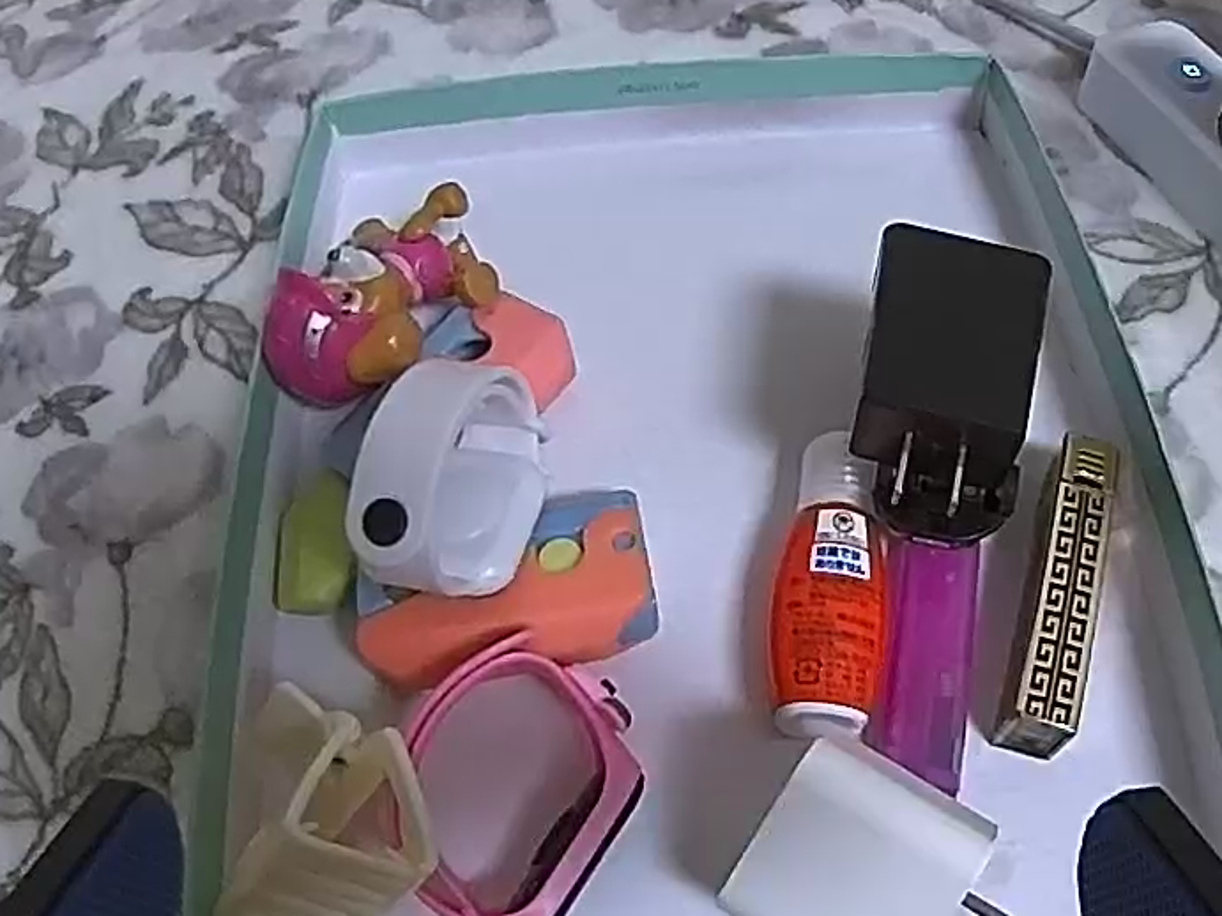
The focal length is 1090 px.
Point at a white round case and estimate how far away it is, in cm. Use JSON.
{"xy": [453, 503], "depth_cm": 22.7}
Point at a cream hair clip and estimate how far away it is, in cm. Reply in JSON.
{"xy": [322, 824], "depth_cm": 21.0}
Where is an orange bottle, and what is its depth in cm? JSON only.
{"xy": [821, 607], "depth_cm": 23.8}
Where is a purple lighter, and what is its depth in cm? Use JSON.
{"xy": [925, 660], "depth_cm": 23.9}
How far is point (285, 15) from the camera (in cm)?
43.0
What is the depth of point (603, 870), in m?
0.229
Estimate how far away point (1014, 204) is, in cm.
32.6
